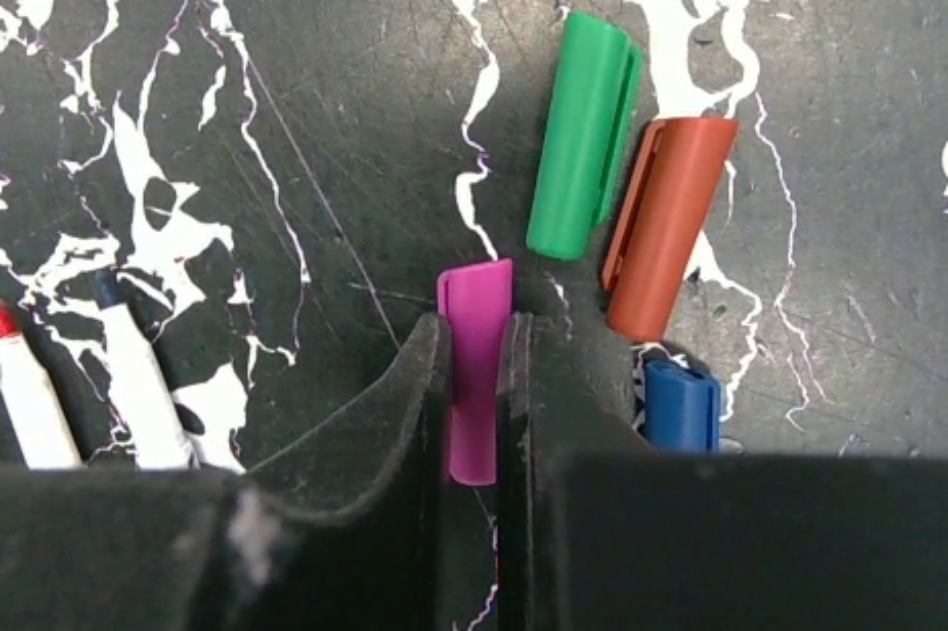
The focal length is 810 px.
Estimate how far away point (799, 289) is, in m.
0.152
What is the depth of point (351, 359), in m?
0.156
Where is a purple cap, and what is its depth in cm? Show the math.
Position in the image: (471, 291)
Edges: (474, 265), (474, 484)
Apparent size = 484 − 265 = 219 px
True size ≈ 4.1 cm
Distance from the camera = focal length × true size / apparent size = 810 × 4.1 / 219 = 15.2 cm
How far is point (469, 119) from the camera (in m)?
0.148
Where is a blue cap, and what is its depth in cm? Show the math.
Position in the image: (680, 396)
Edges: (645, 406), (719, 406)
Apparent size = 719 − 645 = 74 px
True size ≈ 1.3 cm
Distance from the camera = focal length × true size / apparent size = 810 × 1.3 / 74 = 14.2 cm
